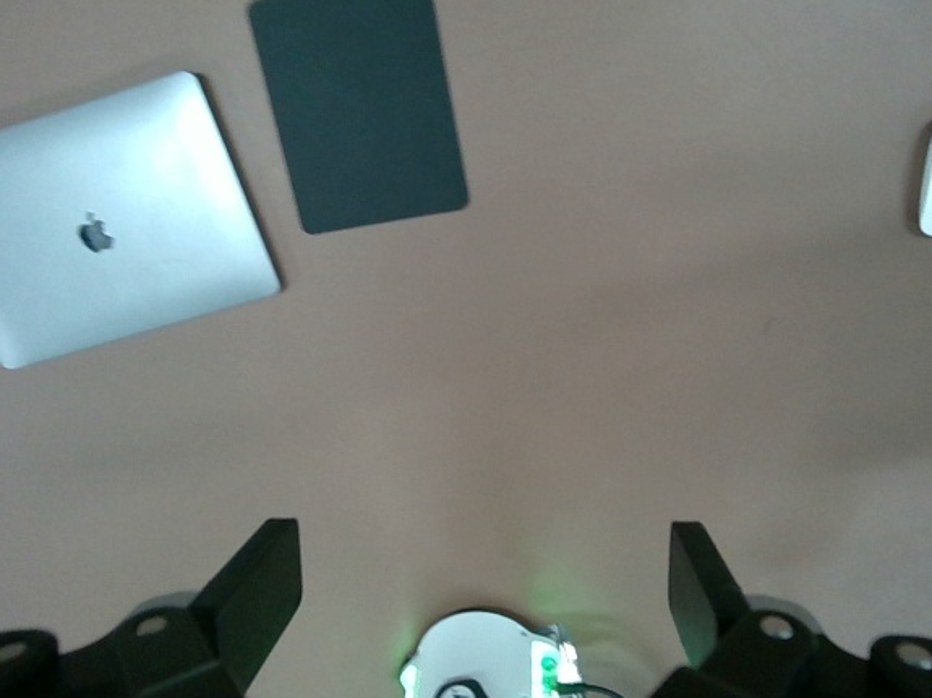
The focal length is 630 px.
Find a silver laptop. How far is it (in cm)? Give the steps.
Pixel: (132, 232)
Opposite edges: (74, 107), (142, 330)
Size in the image = √((142 − 74)² + (330 − 107)²) = 233 px
True size ≈ 21.3 cm
Distance from the camera = focal length × true size / size in the image = 630 × 21.3 / 233 = 57.6 cm
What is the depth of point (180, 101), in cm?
55.6
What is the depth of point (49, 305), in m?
0.61
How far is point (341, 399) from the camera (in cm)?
64.7
